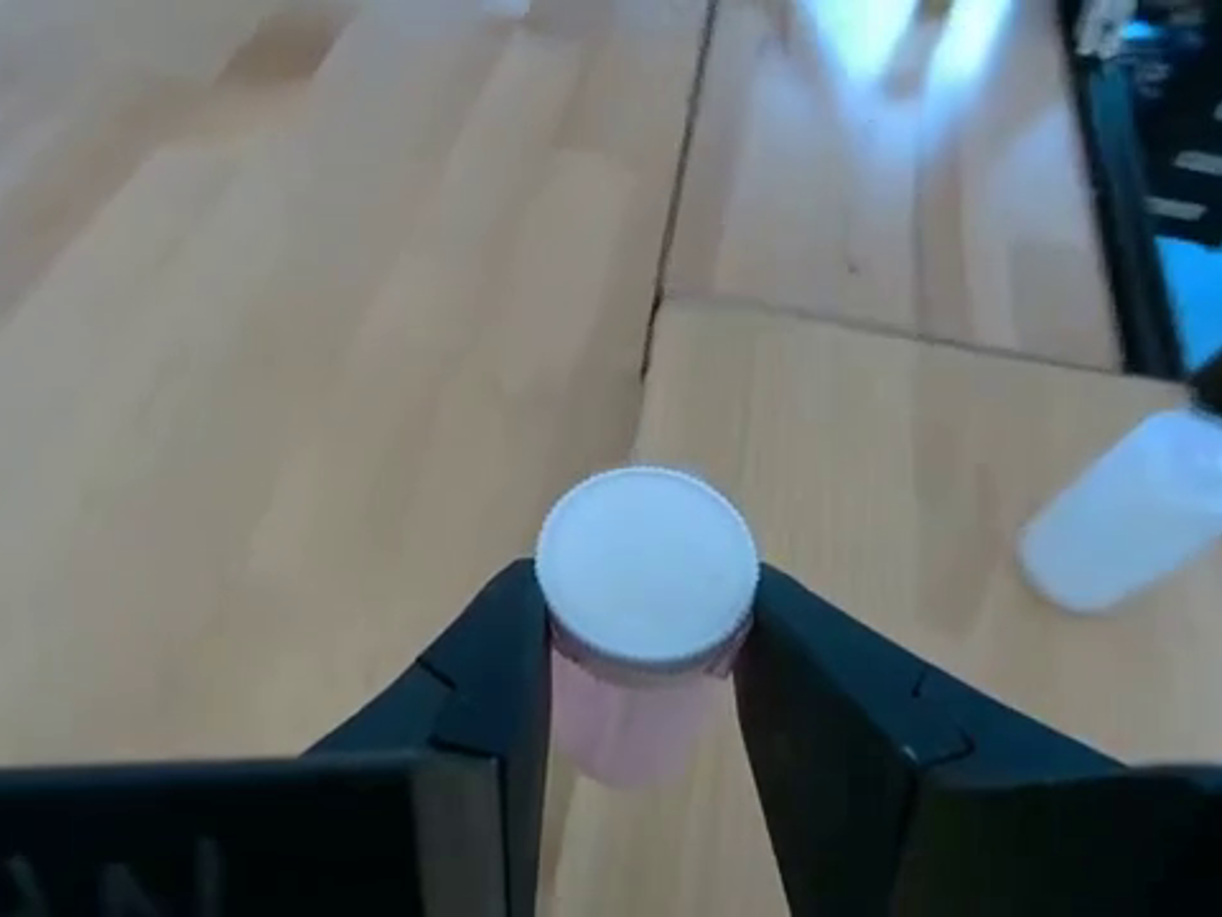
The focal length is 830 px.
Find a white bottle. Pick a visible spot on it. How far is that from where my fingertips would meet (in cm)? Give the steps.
Where the fingertips would meet: pixel (646, 609), depth: about 11.0 cm
White bottle: pixel (1182, 480), depth: about 20.3 cm
Ahead = object depth - fingertip depth = 20.3 - 11.0 = 9.3 cm
Right of the fingertips: about 14.2 cm
Down from the fingertips: about -1.5 cm
Total distance = sqrt(ahead^2 + right^2 + down^2) = sqrt(9.3^2 + 14.2^2 + (-1.5)^2) = 17.0 cm
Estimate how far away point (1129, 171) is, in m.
0.45
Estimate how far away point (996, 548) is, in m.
0.26
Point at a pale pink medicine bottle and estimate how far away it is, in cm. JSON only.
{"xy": [645, 551], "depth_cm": 10.0}
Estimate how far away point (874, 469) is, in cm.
27.3
